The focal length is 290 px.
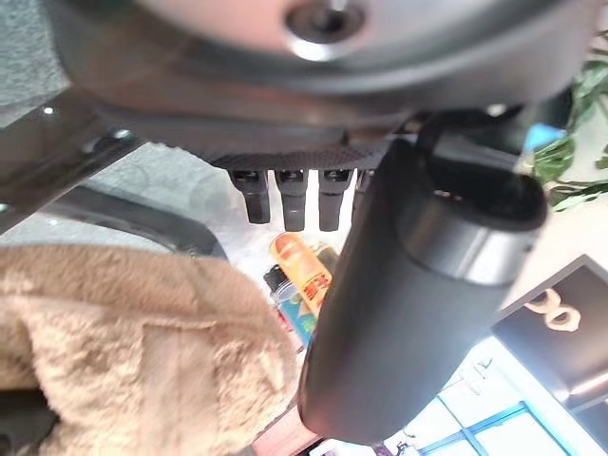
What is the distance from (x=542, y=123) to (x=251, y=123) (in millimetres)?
54

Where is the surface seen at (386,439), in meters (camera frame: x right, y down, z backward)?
(0.021, 0.062, -0.089)

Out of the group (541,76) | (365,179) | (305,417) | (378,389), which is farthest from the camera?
(365,179)

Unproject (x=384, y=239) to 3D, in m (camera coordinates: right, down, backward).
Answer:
(0.013, 0.000, -0.058)

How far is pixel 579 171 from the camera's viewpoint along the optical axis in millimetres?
955

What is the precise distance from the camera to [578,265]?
109.7cm

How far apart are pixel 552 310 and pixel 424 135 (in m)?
1.527

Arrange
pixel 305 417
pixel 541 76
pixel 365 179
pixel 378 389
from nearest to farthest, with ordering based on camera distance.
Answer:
pixel 541 76 → pixel 378 389 → pixel 305 417 → pixel 365 179

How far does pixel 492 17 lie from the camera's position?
0.041 metres

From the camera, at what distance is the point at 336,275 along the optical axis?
0.247 ft

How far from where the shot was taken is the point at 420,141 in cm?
5.6

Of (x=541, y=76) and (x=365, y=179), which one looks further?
(x=365, y=179)

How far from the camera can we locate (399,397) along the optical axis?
0.239 ft

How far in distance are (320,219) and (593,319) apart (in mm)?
1430

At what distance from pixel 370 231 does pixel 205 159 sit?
0.187ft

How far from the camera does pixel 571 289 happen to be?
3.730 ft

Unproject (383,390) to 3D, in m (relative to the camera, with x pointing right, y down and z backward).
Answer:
(0.017, 0.038, -0.073)

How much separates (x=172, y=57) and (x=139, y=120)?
18 millimetres

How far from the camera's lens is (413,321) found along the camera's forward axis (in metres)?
0.061

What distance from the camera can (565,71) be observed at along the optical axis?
0.148 ft

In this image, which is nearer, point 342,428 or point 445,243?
point 445,243

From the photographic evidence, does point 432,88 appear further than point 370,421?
No
